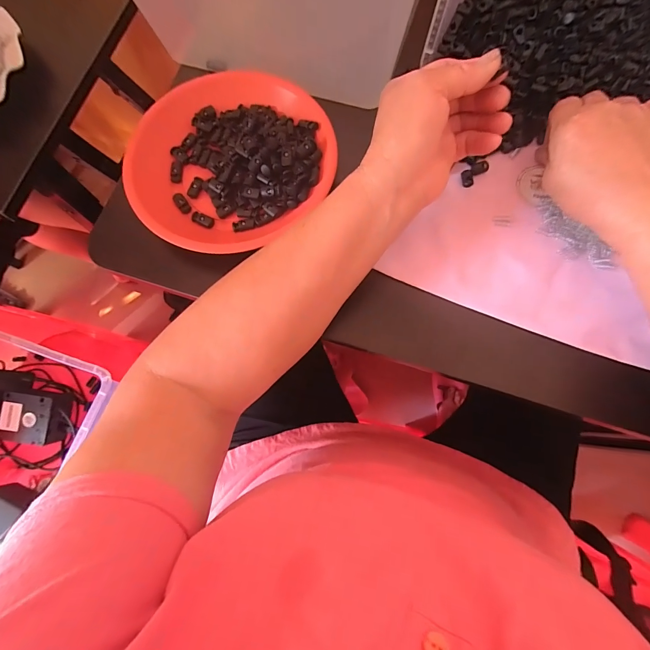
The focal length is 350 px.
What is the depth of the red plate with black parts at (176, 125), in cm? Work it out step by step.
Edges: (122, 162), (337, 162)
Real size ≈ 20.5 cm
Size in pixels = 337 − 122 = 215 px
Depth = focal length × real size / size in pixels = 350 × 20.5 / 215 = 33.4 cm
